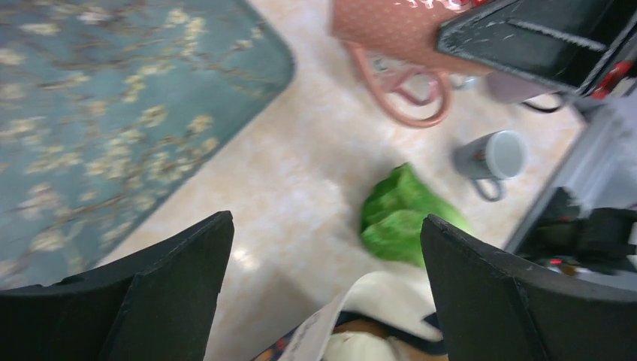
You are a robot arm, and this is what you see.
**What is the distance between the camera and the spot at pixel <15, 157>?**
Roughly 349 mm.

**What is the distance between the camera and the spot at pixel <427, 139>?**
Roughly 517 mm.

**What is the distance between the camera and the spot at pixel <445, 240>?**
Roughly 118 mm.

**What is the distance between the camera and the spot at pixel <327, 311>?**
Roughly 293 mm.

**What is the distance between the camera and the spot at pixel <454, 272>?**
Roughly 110 mm.

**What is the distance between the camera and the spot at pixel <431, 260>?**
Roughly 133 mm.

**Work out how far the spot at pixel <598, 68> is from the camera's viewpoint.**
Roughly 163 mm.

